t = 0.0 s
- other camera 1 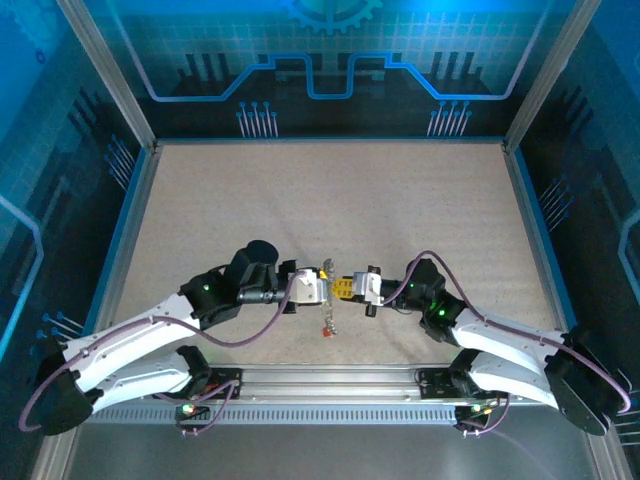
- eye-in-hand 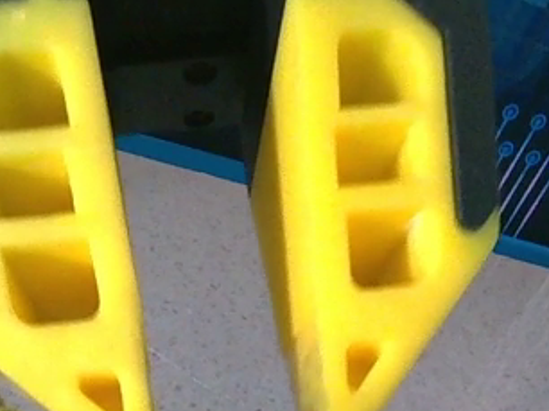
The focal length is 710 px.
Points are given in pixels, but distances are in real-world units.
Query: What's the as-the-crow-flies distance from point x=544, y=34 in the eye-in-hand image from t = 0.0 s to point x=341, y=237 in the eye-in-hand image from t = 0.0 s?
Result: 73.5 centimetres.
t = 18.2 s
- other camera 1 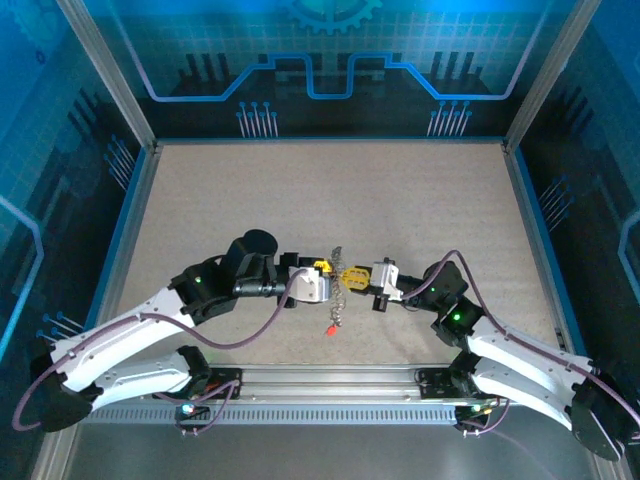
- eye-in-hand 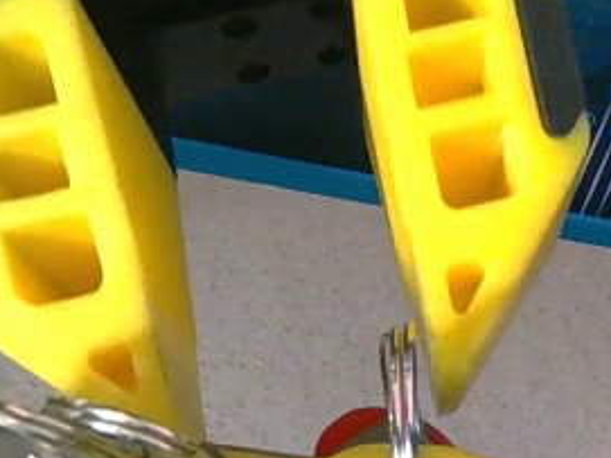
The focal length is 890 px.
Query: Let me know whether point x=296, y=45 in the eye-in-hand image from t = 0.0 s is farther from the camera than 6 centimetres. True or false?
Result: True.
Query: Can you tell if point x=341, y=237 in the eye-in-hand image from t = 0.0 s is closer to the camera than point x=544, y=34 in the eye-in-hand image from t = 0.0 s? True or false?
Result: True.
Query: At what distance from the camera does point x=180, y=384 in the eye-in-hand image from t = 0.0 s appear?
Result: 39.5 centimetres.
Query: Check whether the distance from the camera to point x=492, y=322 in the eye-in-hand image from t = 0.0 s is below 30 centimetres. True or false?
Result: False.
